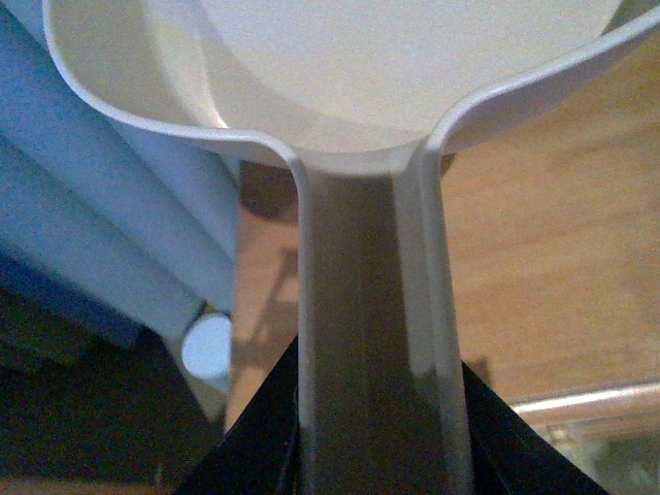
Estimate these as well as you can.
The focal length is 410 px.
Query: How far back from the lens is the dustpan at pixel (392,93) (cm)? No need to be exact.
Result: Roughly 17 cm.
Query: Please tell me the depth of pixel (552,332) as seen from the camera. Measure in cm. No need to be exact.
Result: Roughly 27 cm.
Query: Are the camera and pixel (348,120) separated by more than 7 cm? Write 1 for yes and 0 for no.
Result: 1
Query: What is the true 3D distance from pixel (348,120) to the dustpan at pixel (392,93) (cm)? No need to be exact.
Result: Roughly 2 cm.
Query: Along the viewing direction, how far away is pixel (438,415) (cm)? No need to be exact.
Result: Roughly 7 cm.
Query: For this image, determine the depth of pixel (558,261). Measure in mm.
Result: Roughly 300 mm.
